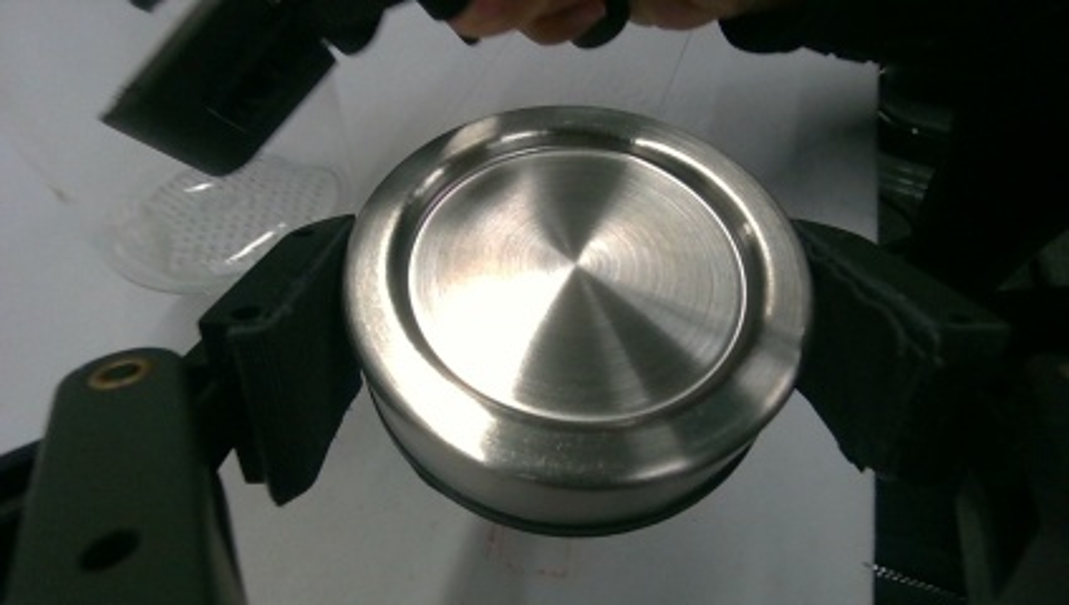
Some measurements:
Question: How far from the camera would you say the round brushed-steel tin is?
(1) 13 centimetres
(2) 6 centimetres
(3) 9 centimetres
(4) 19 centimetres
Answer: 3

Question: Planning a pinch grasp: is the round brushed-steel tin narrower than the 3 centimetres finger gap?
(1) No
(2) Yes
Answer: 1

